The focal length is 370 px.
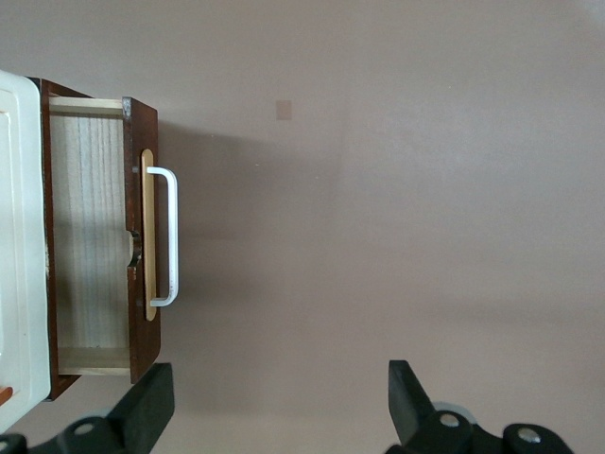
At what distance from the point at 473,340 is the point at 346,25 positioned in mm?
551

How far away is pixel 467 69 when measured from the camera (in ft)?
1.81

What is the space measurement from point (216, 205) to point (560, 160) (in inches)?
21.65

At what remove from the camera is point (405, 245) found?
23.60 inches

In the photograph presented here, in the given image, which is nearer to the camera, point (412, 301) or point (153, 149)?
point (153, 149)

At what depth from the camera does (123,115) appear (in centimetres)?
39.0

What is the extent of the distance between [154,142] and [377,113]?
32.6 cm

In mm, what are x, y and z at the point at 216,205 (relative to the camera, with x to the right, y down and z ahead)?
(-143, -42, 585)

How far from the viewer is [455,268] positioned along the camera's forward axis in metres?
0.61

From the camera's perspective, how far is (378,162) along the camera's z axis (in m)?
0.58

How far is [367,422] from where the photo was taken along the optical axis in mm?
657

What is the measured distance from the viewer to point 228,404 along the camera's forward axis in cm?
64.8

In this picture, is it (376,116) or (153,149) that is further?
(376,116)

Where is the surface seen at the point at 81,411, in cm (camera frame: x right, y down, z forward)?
(-39.7, 31.9, 64.6)

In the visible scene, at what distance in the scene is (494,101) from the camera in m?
0.56

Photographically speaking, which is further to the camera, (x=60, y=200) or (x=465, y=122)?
(x=465, y=122)

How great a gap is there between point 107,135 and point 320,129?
0.971 ft

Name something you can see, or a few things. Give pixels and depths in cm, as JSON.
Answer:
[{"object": "drawer", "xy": [90, 237], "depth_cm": 43.2}]
